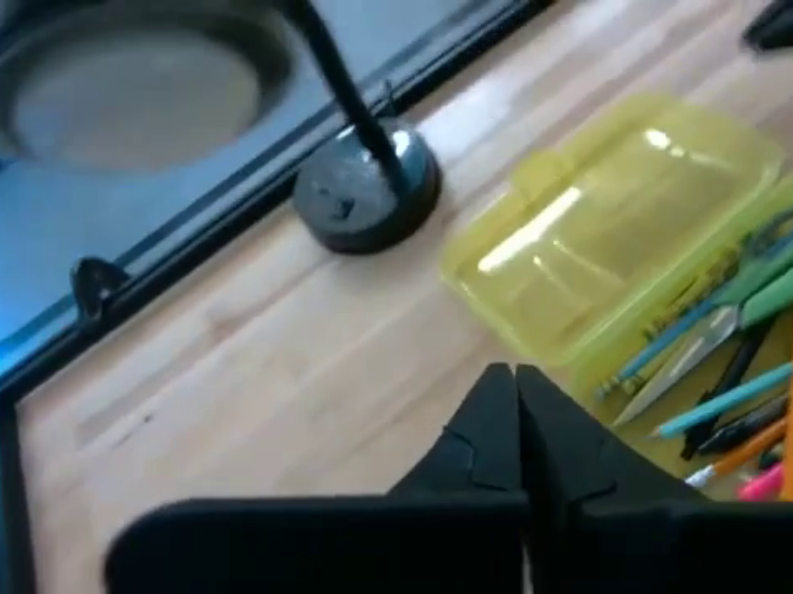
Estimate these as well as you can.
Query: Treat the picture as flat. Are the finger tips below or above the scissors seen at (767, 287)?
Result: In the picture, the finger tips are below the scissors seen at (767, 287).
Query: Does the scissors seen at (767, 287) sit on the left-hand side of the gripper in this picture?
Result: no
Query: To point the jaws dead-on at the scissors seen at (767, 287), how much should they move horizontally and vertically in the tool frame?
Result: Move 16.4 cm right and 4.4 cm down.
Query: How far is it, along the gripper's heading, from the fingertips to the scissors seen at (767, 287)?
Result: 20.2 cm in the pointing direction.
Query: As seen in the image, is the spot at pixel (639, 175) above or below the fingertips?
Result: In the image, the spot at pixel (639, 175) is above the fingertips.
